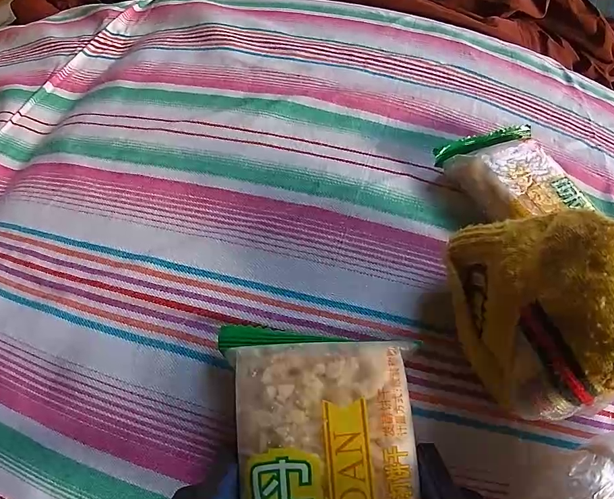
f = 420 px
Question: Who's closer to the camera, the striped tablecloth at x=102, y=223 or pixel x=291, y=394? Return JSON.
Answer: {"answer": "pixel x=291, y=394"}

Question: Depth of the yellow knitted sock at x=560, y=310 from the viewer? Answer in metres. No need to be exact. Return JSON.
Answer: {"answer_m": 0.09}

